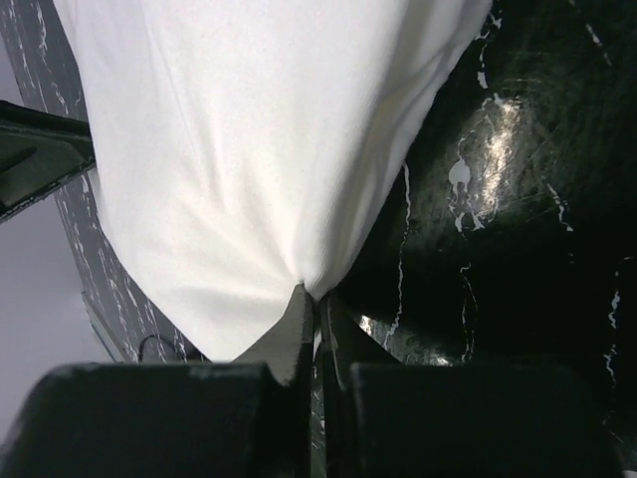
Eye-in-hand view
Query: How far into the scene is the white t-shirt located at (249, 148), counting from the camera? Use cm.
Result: 13.8 centimeters
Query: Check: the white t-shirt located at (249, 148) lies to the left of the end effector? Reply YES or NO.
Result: YES
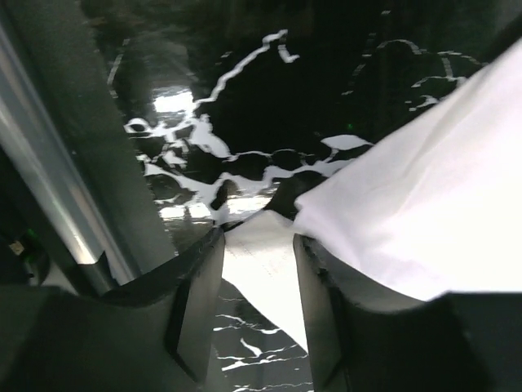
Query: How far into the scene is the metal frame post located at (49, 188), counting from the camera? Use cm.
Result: 13.6 centimeters
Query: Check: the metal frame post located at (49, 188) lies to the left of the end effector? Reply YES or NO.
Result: YES
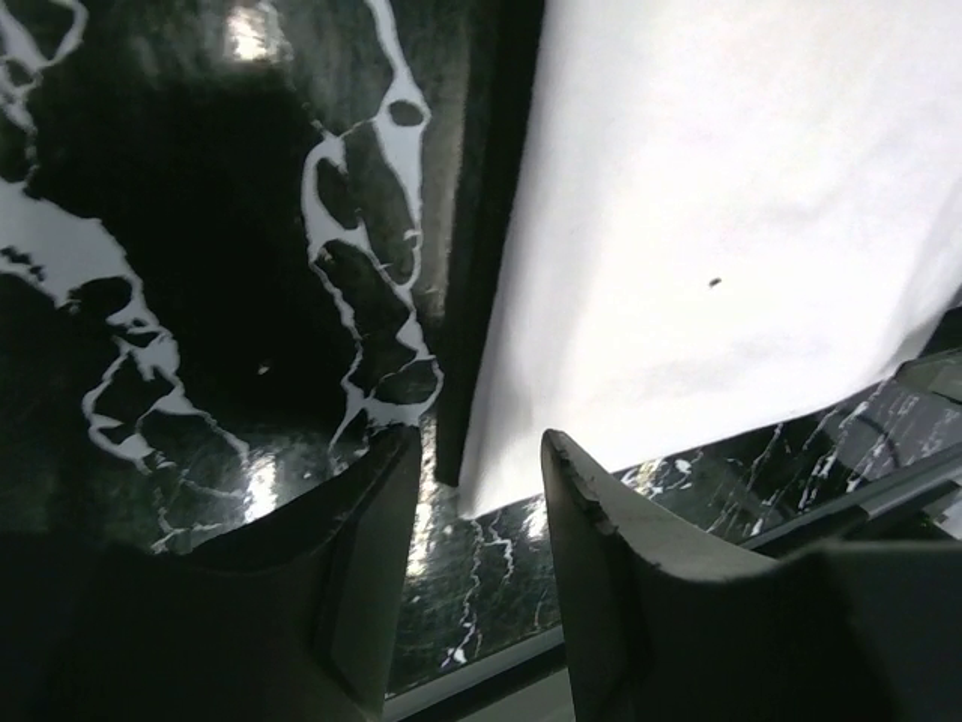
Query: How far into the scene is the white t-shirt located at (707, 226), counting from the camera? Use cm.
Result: 14.3 centimeters
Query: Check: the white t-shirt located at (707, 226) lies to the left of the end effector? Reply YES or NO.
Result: NO
